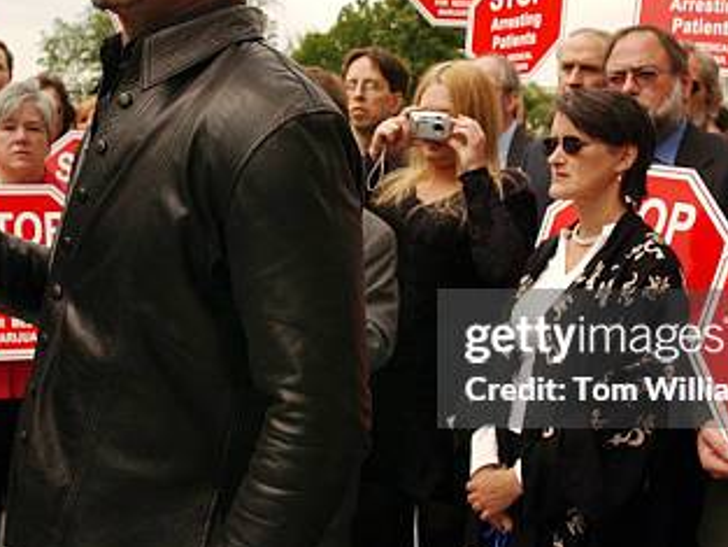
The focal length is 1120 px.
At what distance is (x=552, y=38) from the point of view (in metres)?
7.25

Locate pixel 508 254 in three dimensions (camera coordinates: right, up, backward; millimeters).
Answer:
(486, 65, -3839)

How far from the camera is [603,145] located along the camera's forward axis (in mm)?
3434

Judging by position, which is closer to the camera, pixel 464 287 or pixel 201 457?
pixel 201 457

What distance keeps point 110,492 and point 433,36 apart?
38345 millimetres

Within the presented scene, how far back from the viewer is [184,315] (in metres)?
1.56

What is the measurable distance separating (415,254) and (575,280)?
0.84m

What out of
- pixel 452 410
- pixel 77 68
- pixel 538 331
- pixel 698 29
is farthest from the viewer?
pixel 77 68

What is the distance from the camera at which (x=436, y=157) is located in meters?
4.14

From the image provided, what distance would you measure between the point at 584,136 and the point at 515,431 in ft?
3.00

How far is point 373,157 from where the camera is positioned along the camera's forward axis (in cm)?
486

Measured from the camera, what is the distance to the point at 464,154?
3.93 m

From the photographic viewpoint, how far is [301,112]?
149 cm

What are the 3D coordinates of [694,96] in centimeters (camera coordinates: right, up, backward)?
(157, 85, -540)

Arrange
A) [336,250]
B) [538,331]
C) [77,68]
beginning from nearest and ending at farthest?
[336,250] → [538,331] → [77,68]

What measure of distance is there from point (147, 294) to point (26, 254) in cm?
56

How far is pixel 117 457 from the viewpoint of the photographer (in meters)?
1.59

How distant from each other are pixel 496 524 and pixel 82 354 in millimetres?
2056

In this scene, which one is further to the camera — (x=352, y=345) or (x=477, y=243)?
(x=477, y=243)

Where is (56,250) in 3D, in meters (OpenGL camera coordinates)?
(-0.47, 0.04, -1.70)

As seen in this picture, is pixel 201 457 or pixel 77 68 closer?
pixel 201 457

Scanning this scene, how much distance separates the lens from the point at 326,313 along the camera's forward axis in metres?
1.47

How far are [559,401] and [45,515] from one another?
1879 millimetres
